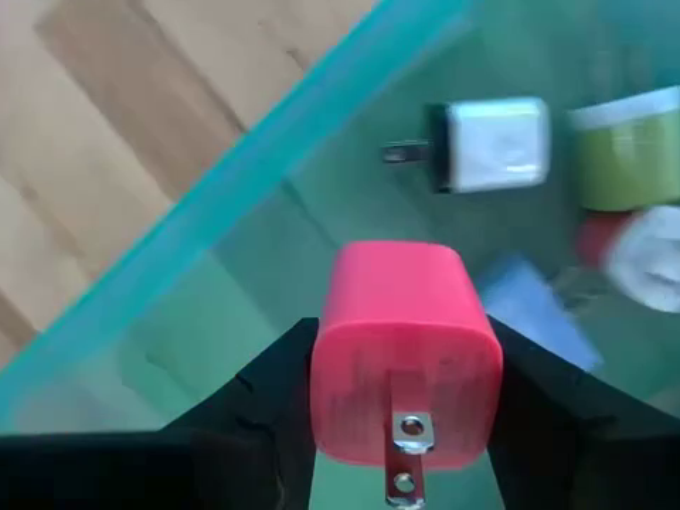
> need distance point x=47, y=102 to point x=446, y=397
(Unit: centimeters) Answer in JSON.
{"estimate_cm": 19.5}
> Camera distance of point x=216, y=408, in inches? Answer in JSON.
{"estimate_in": 2.5}
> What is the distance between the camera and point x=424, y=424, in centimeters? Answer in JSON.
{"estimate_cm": 7.6}
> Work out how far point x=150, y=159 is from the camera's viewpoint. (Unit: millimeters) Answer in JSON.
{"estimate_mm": 189}
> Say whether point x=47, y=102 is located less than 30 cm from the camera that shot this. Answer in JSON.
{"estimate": true}
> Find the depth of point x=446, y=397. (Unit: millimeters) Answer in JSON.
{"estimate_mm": 81}
